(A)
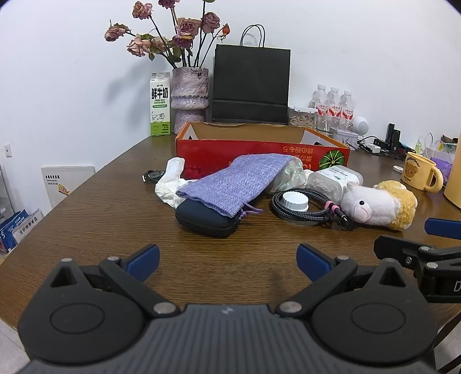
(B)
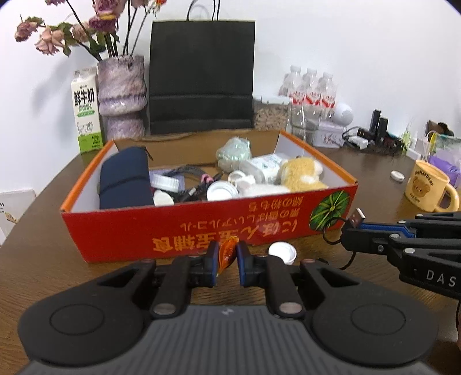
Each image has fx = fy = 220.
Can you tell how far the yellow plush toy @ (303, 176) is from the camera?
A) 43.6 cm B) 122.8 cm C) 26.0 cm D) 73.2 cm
C)
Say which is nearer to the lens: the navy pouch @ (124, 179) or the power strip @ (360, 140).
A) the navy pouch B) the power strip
A)
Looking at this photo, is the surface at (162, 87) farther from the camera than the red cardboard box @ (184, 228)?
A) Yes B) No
A)
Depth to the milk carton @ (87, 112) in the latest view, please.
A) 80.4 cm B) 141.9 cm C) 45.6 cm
C)
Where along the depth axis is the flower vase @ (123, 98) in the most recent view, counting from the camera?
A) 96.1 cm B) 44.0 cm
B)
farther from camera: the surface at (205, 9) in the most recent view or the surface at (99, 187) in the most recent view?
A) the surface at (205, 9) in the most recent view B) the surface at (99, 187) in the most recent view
A)
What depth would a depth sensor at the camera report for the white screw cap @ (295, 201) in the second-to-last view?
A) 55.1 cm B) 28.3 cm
B)
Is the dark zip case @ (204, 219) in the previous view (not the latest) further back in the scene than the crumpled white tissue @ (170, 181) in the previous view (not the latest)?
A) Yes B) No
B)
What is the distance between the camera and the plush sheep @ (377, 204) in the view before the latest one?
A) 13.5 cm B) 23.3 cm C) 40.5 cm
B)
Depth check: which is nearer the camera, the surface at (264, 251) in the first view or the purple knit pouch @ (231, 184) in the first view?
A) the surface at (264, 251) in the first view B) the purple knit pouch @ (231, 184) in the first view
A)
